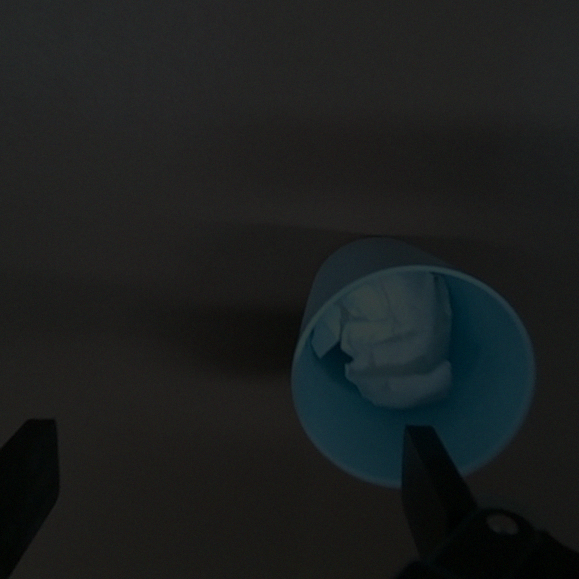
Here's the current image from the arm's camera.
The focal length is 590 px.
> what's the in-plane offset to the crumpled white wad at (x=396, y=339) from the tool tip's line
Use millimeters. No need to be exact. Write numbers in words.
Sixty millimetres to the right, then sixteen millimetres up.
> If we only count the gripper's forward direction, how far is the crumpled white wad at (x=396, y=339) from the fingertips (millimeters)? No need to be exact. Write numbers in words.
Sixty-four millimetres.
